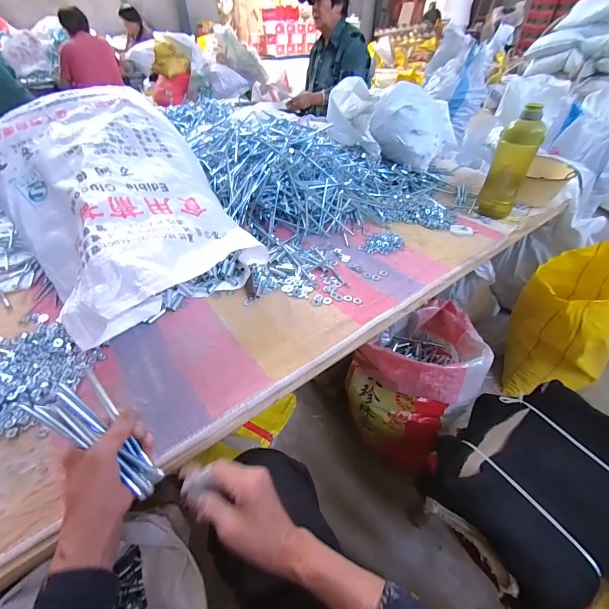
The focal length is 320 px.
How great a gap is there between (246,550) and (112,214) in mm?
592

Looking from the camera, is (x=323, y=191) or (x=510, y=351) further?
(x=510, y=351)

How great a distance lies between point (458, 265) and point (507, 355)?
56.7 cm

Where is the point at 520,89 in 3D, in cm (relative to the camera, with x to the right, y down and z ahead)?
(132.4, -131.6, 195.2)

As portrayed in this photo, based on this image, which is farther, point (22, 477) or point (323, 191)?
point (323, 191)

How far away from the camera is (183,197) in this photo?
2.389 feet

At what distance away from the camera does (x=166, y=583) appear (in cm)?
43.0

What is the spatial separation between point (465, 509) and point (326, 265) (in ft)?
1.74

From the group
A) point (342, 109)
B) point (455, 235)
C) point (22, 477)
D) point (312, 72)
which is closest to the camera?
point (22, 477)

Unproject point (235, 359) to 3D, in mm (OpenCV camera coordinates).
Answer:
(-123, 97, 565)

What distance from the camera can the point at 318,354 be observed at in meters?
0.57

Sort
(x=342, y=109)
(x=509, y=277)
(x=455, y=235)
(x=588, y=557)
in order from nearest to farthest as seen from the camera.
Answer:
(x=588, y=557) → (x=455, y=235) → (x=342, y=109) → (x=509, y=277)

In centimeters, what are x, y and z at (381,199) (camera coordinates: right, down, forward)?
(23.0, -31.2, 95.1)

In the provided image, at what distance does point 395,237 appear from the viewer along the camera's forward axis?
0.83 metres

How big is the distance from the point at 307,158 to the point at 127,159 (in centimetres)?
46.4

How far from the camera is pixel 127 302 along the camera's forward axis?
50.3 cm

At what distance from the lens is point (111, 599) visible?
1.037ft

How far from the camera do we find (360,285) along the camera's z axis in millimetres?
704

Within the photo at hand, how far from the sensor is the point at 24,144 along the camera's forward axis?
0.73 m

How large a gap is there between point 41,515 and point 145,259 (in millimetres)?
375

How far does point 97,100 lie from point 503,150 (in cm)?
105.6

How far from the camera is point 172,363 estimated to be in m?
0.56

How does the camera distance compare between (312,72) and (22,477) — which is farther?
(312,72)
